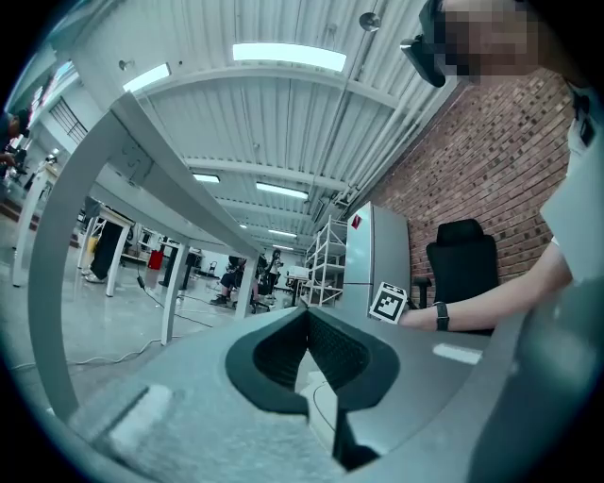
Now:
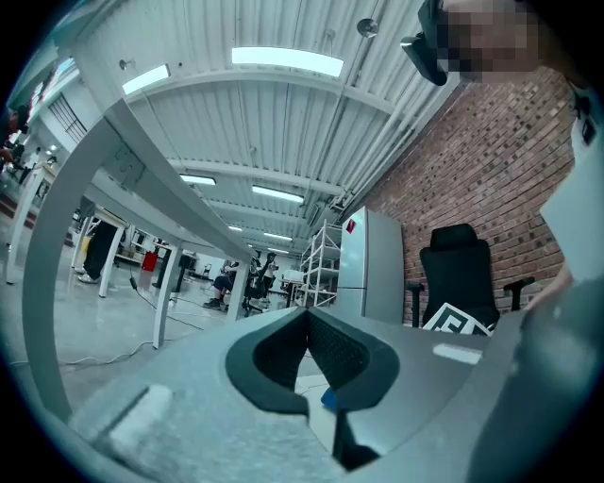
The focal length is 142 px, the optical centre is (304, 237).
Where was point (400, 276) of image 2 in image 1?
[407, 272]
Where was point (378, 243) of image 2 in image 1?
[384, 239]
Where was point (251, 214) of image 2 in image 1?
[255, 211]
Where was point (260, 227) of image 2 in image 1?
[265, 224]
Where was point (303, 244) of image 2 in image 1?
[308, 241]
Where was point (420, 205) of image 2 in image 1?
[426, 200]
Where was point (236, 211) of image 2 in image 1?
[240, 209]
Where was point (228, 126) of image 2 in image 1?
[231, 124]
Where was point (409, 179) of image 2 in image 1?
[414, 174]
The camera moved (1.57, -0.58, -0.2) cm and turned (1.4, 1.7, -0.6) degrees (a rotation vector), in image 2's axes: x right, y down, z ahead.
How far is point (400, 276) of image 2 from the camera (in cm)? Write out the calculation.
Same point in image 1: (407, 272)
Lens distortion: too large to triangulate
Estimated depth ≈ 127.0 cm
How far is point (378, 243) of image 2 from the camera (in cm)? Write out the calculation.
Same point in image 1: (384, 239)
Lens distortion: too large to triangulate
Estimated depth ≈ 132.2 cm
